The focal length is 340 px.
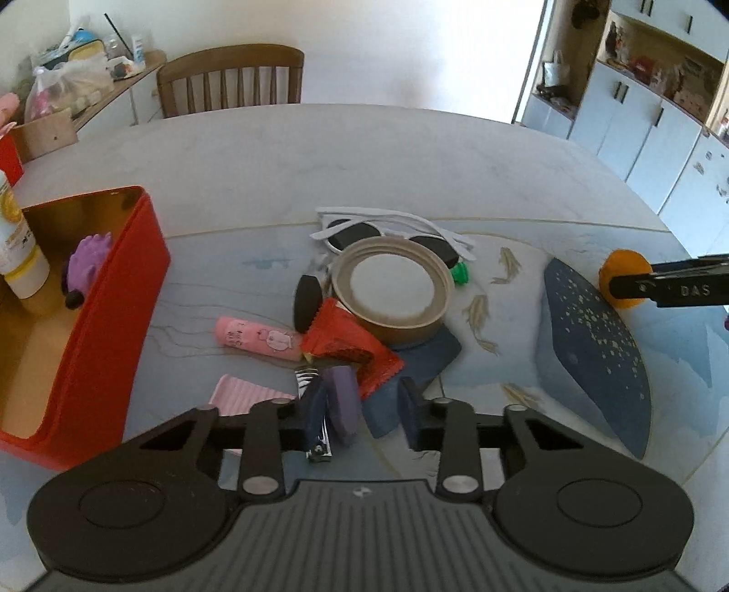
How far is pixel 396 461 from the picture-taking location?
161 mm

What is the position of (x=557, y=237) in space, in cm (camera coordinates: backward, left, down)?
(-30.1, -20.0, -6.7)

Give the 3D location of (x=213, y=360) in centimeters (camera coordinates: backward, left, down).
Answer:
(-18.6, 8.6, 3.4)

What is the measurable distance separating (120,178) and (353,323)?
1.109ft

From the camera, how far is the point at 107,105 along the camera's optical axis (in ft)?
1.553

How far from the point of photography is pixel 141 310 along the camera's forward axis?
18.5cm

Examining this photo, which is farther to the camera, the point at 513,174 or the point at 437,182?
the point at 513,174

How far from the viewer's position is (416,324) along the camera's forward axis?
0.629ft

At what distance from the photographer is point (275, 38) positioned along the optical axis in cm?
79.5

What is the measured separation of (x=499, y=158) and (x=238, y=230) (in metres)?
0.341

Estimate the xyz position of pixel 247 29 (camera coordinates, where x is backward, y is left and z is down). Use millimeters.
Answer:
(-746, 345, -833)

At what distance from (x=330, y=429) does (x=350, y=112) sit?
0.432 metres

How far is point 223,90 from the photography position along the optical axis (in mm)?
846

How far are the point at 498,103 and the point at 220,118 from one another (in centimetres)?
114.3

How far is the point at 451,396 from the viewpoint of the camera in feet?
0.613

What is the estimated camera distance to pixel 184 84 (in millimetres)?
775

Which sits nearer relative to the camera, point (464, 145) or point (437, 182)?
point (437, 182)

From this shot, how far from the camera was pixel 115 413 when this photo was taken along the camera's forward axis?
0.473ft

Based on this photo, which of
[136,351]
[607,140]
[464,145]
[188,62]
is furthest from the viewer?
[607,140]

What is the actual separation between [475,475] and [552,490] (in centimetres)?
1.7

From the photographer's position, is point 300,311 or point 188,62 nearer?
point 300,311

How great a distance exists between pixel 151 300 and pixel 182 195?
0.138 meters

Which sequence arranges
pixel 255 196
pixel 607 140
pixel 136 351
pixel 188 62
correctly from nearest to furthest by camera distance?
pixel 136 351, pixel 255 196, pixel 188 62, pixel 607 140
